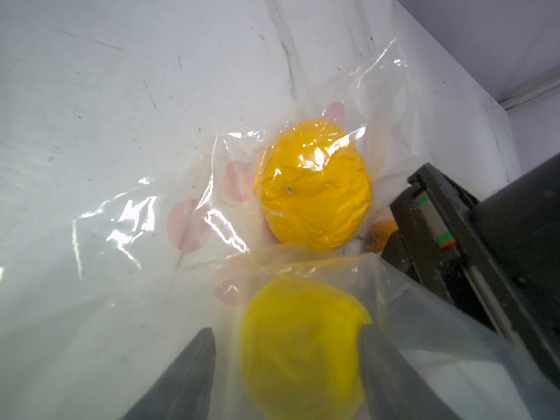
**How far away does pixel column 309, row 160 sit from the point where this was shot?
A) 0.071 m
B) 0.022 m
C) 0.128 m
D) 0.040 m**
C

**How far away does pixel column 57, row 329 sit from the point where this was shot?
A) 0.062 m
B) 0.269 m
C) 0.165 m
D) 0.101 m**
D

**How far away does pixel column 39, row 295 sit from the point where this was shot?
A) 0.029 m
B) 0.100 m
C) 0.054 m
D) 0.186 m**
B

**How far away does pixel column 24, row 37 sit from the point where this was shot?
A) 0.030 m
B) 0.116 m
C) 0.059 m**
B

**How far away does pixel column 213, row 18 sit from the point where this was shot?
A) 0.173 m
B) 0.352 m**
A

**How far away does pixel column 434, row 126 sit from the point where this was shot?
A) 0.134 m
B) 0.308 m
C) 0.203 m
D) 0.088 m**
B

